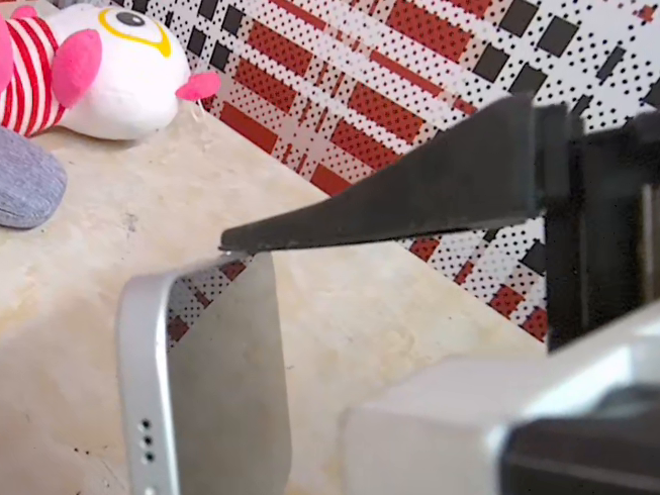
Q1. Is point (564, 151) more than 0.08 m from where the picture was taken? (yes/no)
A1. yes

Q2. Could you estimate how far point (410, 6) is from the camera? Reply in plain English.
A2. Close to 0.616 m.

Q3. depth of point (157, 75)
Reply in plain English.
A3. 0.464 m from the camera.

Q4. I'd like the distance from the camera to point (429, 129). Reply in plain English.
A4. 0.636 m.

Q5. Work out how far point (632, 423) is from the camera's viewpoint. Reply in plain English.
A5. 0.072 m, roughly.

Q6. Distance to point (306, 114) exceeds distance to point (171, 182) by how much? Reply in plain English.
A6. Depth difference is 0.164 m.

